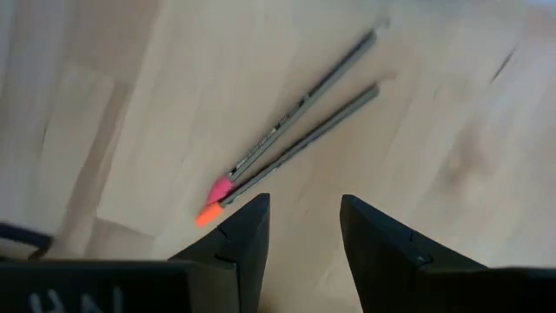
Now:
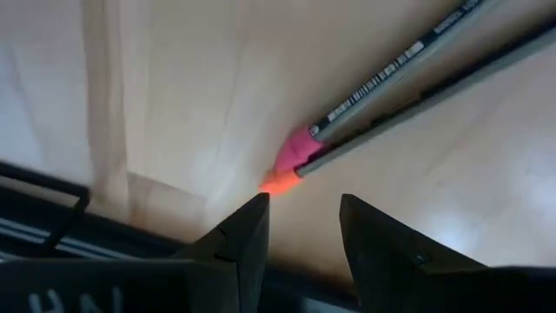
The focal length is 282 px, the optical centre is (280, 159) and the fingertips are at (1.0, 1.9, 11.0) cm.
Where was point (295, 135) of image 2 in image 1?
[218, 179]
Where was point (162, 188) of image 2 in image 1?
[121, 231]
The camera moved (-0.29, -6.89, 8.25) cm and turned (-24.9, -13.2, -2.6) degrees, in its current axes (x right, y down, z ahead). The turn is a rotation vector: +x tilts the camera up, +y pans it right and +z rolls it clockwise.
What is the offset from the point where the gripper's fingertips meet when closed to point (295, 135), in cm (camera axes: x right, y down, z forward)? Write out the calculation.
Same point in image 1: (218, 179)
Lens distortion: small
With the camera's turn undone = (218, 179) rotated by (24.9, 13.2, 2.6) degrees = (285, 51)
Shift in y = 51 − 135 = -84 px
Pixels from centre = 51 − 159 = -108 px
Depth = (focal length × move down − pixels from centre × move ahead) / shift = (282 × (-6.89) − (-108) × 8.25) / (-84) = (-1942.98 − (-891)) / (-84) = -1051.98 / (-84) = 12.5 cm
Right of the camera = (x − centre x) × depth / focal length = (295 − 280) × 12.5 / 282 = 0.7 cm
Down from the camera = (y − centre y) × depth / focal length = (135 − 159) × 12.5 / 282 = -1.1 cm
From the fingertips = (right, down, depth) − fingertips = (0.7, -1.1, 12.5) − (1.0, 1.9, 11.0) = (-0.3, -3.0, 1.5) cm
Would the fingertips close on that exact spot? no
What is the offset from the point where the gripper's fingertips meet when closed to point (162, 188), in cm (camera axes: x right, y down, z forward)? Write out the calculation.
Same point in image 1: (121, 231)
Lens distortion: small
With the camera's turn undone = (121, 231) rotated by (24.9, 13.2, 2.6) degrees = (200, 100)
Shift in y = 100 − 188 = -88 px
Pixels from centre = 100 − 159 = -59 px
Depth = (focal length × move down − pixels from centre × move ahead) / shift = (282 × (-6.89) − (-59) × 8.25) / (-88) = (-1942.98 − (-486.75)) / (-88) = -1456.23 / (-88) = 16.5 cm
Right of the camera = (x − centre x) × depth / focal length = (162 − 280) × 16.5 / 282 = -6.9 cm
Down from the camera = (y − centre y) × depth / focal length = (188 − 159) × 16.5 / 282 = 1.7 cm
From the fingertips = (right, down, depth) − fingertips = (-6.9, 1.7, 16.5) − (1.0, 1.9, 11.0) = (-7.9, -0.2, 5.5) cm
Would the fingertips close on that exact spot? no
